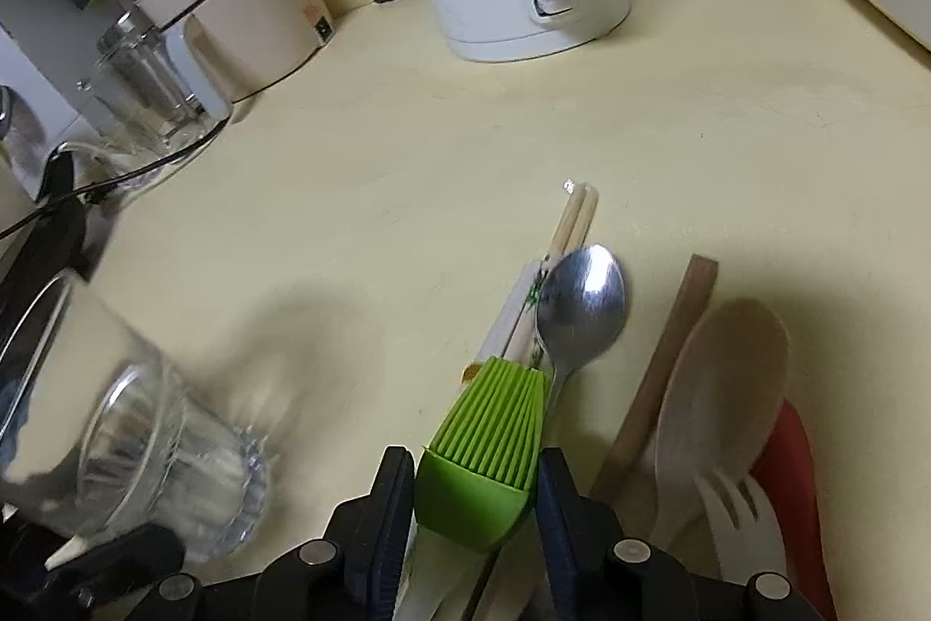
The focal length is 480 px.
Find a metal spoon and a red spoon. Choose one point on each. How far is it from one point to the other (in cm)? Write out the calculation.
Metal spoon: at (581, 307), depth ≈ 16.2 cm
Red spoon: at (783, 469), depth ≈ 11.0 cm
Difference in the image plane ≈ 6.9 cm
Depth difference = 16.2 − 11.0 = 5.2 cm
Distance = √(difference in the image plane² + depth difference²) = √(6.9² + 5.2²) = 8.6 cm
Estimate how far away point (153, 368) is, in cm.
13.1
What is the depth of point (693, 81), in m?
0.209
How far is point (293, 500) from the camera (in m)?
0.172
